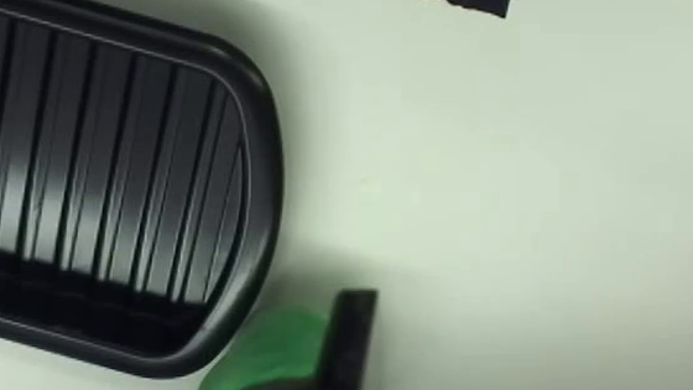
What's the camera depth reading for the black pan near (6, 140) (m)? About 0.421 m.
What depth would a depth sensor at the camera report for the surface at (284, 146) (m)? About 0.401 m.
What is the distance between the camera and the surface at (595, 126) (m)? About 0.375 m.
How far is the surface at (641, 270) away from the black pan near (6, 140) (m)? About 0.286 m.
